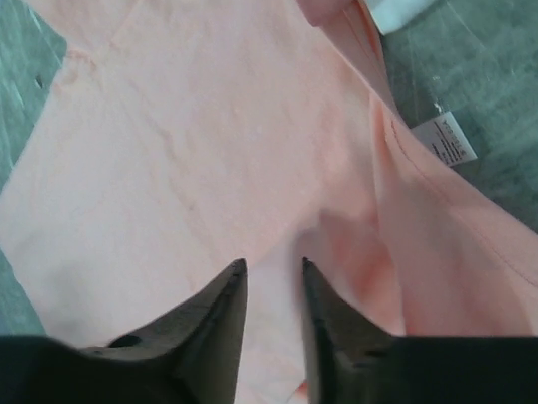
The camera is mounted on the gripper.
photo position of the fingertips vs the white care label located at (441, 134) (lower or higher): lower
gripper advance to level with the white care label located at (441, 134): 69 millimetres
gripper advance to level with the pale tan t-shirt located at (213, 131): 139 millimetres
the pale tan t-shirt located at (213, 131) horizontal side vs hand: left
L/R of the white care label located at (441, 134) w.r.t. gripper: right
